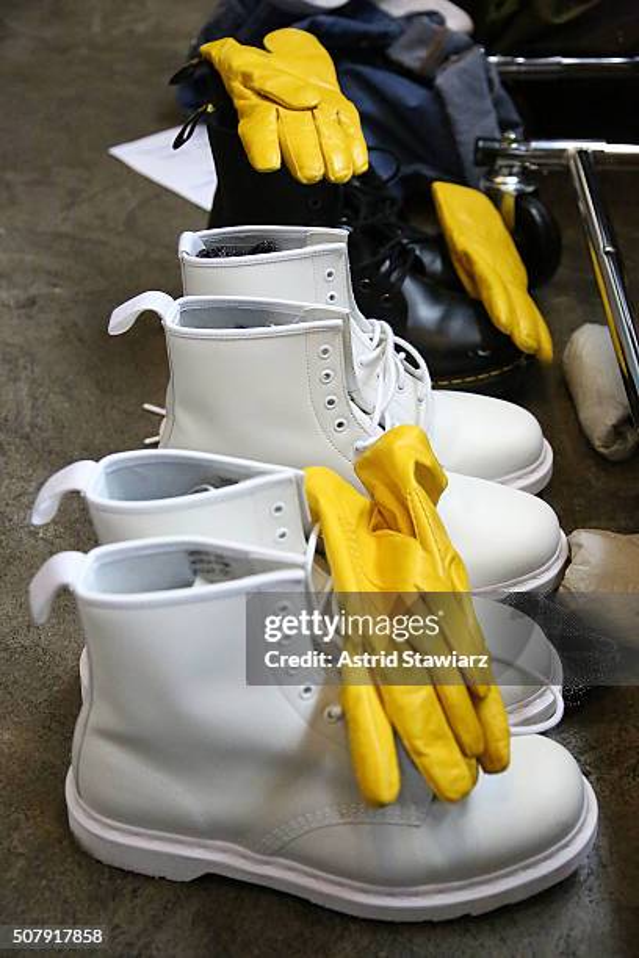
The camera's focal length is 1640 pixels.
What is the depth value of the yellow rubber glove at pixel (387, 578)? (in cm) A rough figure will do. 88 centimetres
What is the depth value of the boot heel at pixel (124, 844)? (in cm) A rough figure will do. 92 centimetres
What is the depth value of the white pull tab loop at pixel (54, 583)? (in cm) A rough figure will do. 85 centimetres
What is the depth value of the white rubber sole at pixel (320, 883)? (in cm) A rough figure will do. 90 centimetres
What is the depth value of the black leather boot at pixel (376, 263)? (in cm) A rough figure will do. 122 centimetres
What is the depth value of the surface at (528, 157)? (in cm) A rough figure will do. 143 centimetres
